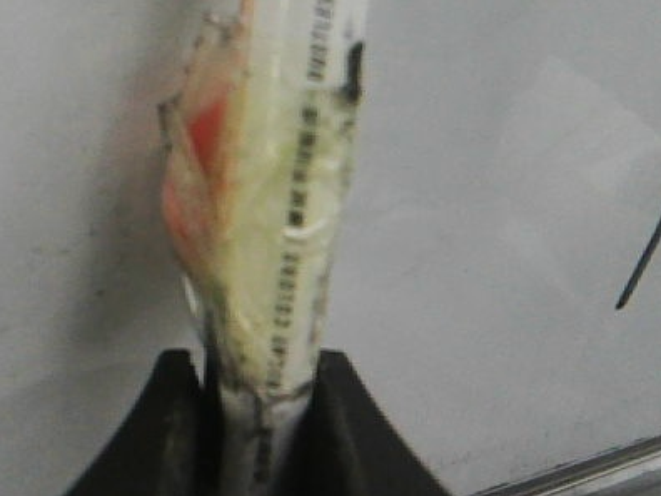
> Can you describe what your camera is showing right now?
A crumpled, see-through plastic wrapper with yellowish and red-orange areas and dark printing is at my dark gripper fingers. Behind it is a plain, light grey surface with a few marks on it. A shiny edge or rail runs across the bottom right corner.
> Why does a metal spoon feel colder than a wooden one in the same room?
Metal conducts heat away from your hand faster than wood does.
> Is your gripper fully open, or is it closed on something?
It looks closed on something, with the fingers on either side of it.
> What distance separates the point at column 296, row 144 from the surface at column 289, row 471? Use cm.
4.1
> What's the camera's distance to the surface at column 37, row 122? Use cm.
9.7
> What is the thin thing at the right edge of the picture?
A thin dark line or stick
